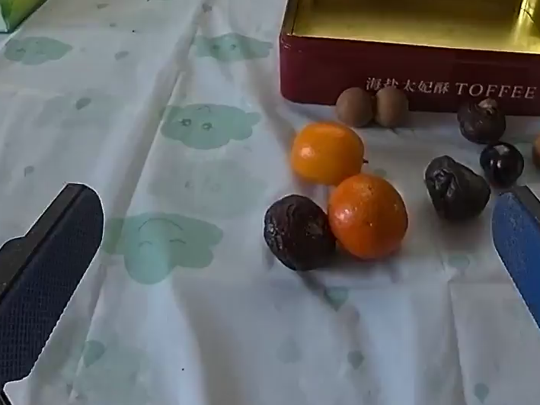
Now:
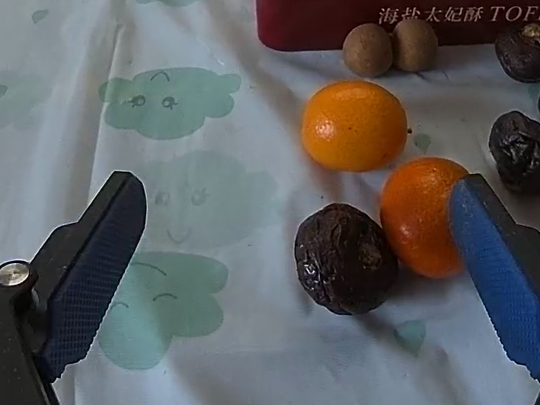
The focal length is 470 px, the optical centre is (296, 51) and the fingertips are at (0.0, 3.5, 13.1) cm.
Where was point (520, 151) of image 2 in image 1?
[440, 182]
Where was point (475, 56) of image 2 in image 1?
[441, 121]
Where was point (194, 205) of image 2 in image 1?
[211, 192]
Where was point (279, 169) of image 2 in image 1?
[273, 177]
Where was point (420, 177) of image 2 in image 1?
[352, 183]
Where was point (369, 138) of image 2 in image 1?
[333, 160]
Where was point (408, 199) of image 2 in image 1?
[342, 195]
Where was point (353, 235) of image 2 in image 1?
[304, 213]
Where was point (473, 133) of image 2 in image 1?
[422, 172]
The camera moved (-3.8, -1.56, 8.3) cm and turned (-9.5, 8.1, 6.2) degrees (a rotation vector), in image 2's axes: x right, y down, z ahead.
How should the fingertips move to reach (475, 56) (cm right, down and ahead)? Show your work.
In image 1: (441, 121)
Lens distortion: small
Corrected for the turn = (441, 121) rotated by (9.5, -8.1, -6.2) degrees = (372, 30)
Parallax in x = 372 - 475 = -103 px
Pixels from centre = 372 - 296 = 76 px
Depth = (focal length × move right - pixels from centre × move ahead) / parallax = (470 × (-3.8) - 76 × 8.3) / (-103) = (-1786 - 630.8) / (-103) = -2416.8 / (-103) = 23.5 cm
Right of the camera ≈ 9.4 cm
Down from the camera ≈ 0.3 cm
From the fingertips = (right, down, depth) - fingertips = (9.4, 0.3, 23.5) - (0.0, 3.5, 13.1) = (9.4, -3.2, 10.4) cm
Would closing now pinch that exact spot? no
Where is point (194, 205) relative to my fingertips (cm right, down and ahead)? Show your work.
In image 1: (211, 192)
Lens distortion: small
Corrected for the turn = (211, 192) rotated by (9.5, -8.1, -6.2) degrees = (156, 125)
Parallax in y = 125 - 205 = -80 px
Pixels from centre = 125 - 51 = 74 px
Depth = (focal length × move down - pixels from centre × move ahead) / parallax = (470 × (-1.56) - 74 × 8.3) / (-80) = (-733.2 - 614.2) / (-80) = -1347.4 / (-80) = 16.8 cm
Right of the camera ≈ -3.9 cm
Down from the camera ≈ 5.9 cm
From the fingertips = (right, down, depth) - fingertips = (-3.9, 5.9, 16.8) - (0.0, 3.5, 13.1) = (-3.9, 2.4, 3.7) cm
Would closing now pinch that exact spot? no
